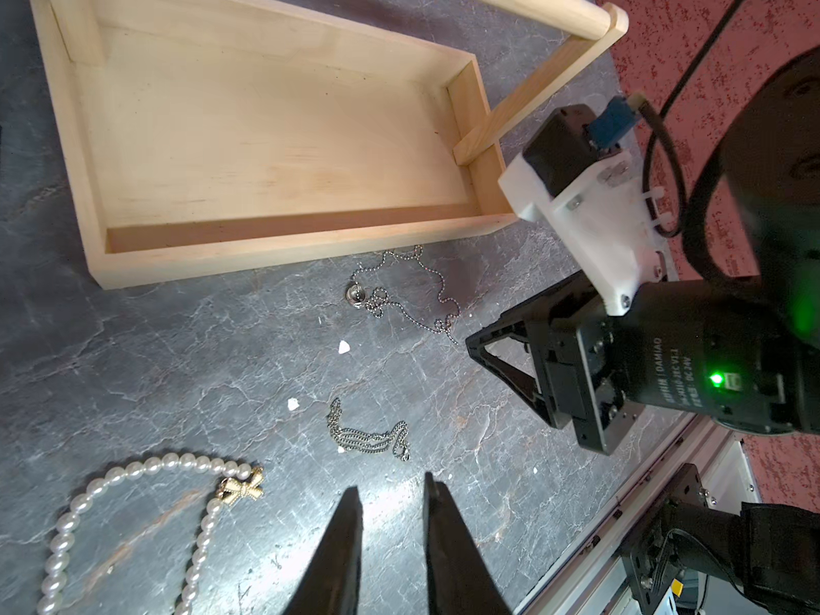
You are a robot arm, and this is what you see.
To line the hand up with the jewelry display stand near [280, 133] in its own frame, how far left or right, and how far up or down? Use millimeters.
81 millimeters to the left, then 79 millimeters up
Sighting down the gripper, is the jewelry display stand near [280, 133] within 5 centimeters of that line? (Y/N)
N
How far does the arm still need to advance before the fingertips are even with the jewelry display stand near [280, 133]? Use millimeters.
about 205 millimeters
